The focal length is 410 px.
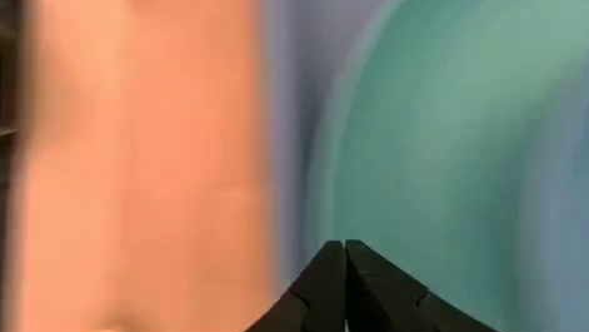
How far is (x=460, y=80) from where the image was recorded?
168 millimetres

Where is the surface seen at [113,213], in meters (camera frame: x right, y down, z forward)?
(-0.078, 0.021, 0.175)

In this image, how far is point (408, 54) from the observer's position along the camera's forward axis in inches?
6.71

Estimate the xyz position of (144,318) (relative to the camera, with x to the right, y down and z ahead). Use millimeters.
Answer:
(-63, 64, 169)

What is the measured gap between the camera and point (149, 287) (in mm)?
170

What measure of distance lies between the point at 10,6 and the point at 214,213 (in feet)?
0.438

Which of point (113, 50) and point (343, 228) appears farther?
point (113, 50)

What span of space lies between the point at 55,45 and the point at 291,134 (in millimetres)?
115

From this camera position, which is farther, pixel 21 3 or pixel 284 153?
pixel 21 3

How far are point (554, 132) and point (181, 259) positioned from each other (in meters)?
0.163

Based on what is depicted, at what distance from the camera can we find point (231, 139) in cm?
17.5

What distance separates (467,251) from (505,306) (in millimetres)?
26

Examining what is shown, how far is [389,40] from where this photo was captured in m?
0.172

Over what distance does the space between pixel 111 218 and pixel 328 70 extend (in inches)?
4.41

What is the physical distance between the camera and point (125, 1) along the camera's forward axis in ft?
0.608

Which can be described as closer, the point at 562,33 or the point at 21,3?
the point at 562,33

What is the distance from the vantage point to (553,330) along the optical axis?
15.3 cm

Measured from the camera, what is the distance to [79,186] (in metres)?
0.177

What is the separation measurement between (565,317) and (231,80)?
16.7 cm

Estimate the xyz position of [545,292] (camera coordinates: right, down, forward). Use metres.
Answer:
(0.100, 0.050, 0.156)

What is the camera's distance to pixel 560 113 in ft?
0.536
